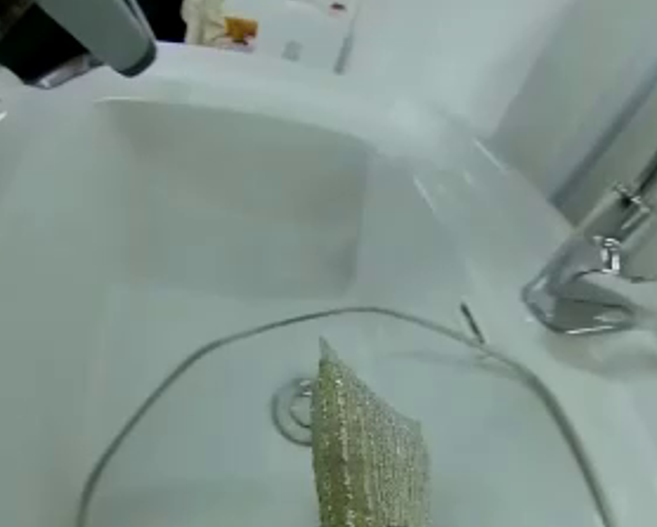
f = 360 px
Along the viewing axis, the spot at pixel (133, 133) lies beyond the spot at pixel (140, 457) by 17 cm.
The distance from the spot at pixel (589, 516) to the spot at pixel (393, 206) is 33 cm.
The distance from the camera to the spot at pixel (556, 308) is 23 cm.
The z-distance from the camera to the spot at pixel (126, 294) is 32 cm.
Looking through the camera, the spot at pixel (589, 516) is about 13 cm away.
